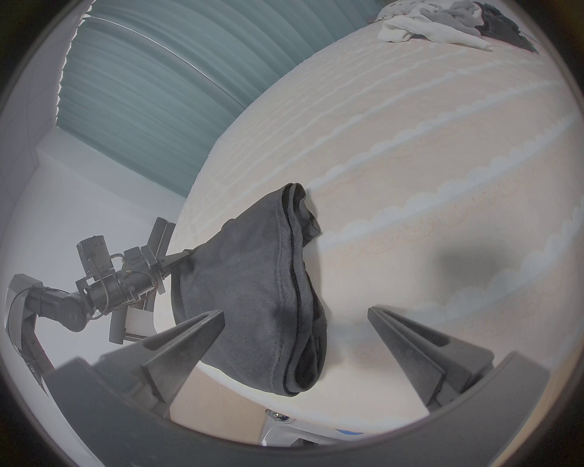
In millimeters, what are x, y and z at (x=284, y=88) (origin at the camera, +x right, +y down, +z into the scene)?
(-31, -614, 519)

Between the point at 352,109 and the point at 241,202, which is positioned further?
the point at 241,202

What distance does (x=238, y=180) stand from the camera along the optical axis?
350 millimetres

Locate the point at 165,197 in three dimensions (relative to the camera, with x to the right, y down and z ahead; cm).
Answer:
(-179.9, -51.5, 184.3)

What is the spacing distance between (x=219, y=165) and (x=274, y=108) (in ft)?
0.984

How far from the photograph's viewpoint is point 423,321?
0.228ft

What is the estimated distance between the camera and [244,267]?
0.160 metres

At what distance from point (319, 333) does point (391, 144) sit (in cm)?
18.3

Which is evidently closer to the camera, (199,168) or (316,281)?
(316,281)

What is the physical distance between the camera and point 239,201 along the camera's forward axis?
29.7 centimetres

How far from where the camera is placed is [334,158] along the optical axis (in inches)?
6.89

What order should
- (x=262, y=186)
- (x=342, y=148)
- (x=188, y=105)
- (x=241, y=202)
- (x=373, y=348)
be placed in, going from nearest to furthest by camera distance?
1. (x=373, y=348)
2. (x=342, y=148)
3. (x=262, y=186)
4. (x=241, y=202)
5. (x=188, y=105)

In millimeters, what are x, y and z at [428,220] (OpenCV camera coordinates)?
(97, -9, 90)

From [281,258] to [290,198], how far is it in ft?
0.203

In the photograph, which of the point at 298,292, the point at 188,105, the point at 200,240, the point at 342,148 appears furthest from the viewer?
the point at 188,105

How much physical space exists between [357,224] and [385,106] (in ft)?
0.564

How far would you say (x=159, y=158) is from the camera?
147.1 centimetres

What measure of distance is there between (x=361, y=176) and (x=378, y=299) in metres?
0.111

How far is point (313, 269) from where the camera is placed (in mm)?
136

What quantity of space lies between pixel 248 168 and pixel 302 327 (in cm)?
33.5

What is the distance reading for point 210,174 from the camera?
63.2 cm

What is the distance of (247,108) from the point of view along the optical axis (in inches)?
36.68

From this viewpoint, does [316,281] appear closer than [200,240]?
Yes
